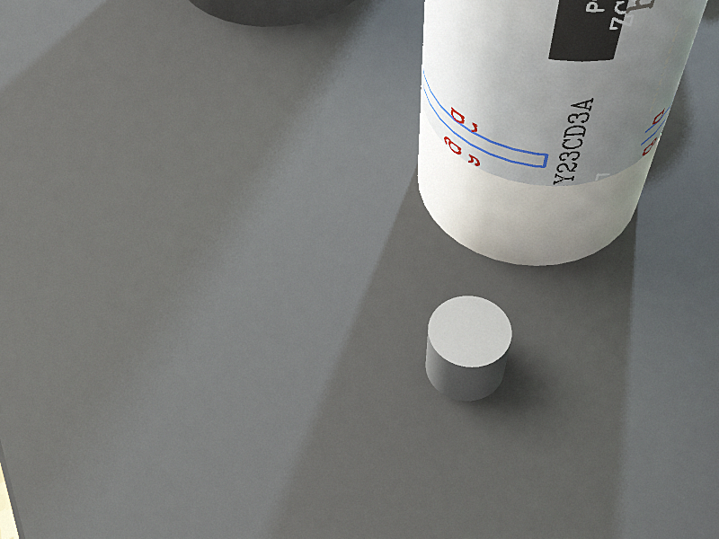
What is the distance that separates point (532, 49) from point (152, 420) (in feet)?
0.492

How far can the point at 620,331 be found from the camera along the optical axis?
11.55 inches

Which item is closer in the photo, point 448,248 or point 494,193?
point 494,193

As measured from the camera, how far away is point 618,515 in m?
0.260

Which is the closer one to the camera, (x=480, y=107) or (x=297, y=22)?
(x=480, y=107)

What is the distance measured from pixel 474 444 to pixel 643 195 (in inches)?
4.39

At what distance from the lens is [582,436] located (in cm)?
27.4

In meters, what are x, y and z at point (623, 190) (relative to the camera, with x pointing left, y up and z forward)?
(-0.080, 0.024, 0.289)

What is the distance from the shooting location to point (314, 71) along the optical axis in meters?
0.363

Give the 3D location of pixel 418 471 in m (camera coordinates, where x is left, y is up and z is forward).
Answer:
(-0.017, -0.057, 0.269)

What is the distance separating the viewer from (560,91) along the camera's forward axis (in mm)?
245

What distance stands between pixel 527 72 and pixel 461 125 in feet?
0.111

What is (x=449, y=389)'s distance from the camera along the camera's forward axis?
278 mm

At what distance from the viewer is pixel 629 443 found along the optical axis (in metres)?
0.272

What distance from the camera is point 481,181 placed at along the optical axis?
28.4 cm

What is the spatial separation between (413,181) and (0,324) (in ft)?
0.471

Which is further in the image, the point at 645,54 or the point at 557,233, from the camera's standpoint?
the point at 557,233
